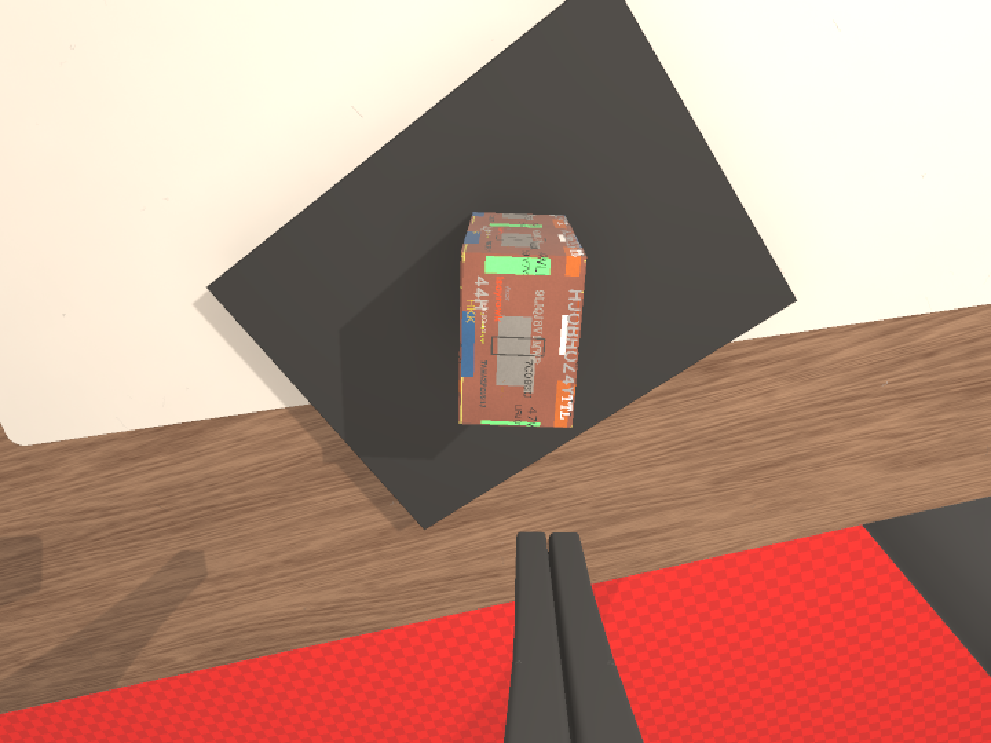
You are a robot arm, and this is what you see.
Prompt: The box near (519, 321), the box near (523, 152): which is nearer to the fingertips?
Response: The box near (519, 321).

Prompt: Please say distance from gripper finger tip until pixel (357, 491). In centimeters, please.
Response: 28.1cm.

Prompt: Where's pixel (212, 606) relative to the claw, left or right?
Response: Left.

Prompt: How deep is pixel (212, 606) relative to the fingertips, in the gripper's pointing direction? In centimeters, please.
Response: 23.2cm.

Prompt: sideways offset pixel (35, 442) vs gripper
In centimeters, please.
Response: 26.4cm left.

